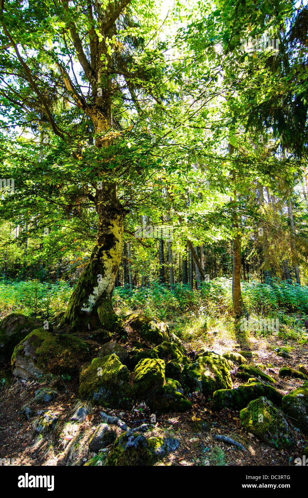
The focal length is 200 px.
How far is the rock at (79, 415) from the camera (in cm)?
302.0
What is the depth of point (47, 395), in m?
3.361
